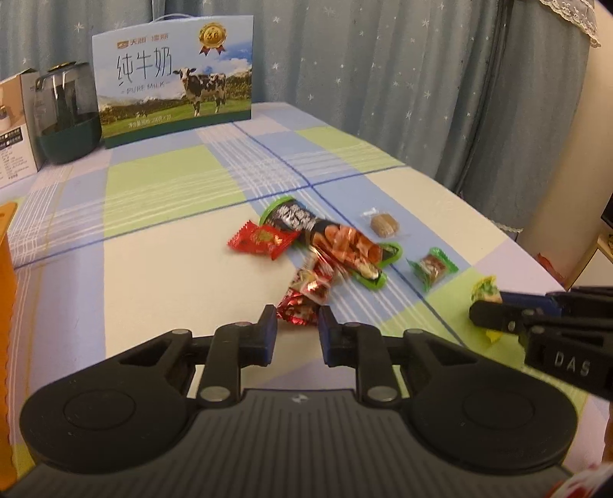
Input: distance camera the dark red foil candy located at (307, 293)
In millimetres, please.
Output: Approx. 158 millimetres
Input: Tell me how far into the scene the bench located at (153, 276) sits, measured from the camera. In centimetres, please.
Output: Approx. 19.7 centimetres
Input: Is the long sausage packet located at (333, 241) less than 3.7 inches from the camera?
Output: No
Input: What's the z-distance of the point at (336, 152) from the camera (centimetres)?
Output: Approx. 39.2 centimetres
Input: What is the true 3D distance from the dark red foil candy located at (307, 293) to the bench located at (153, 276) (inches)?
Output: Approx. 4.8 inches
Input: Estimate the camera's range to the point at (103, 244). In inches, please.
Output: Approx. 8.5 inches
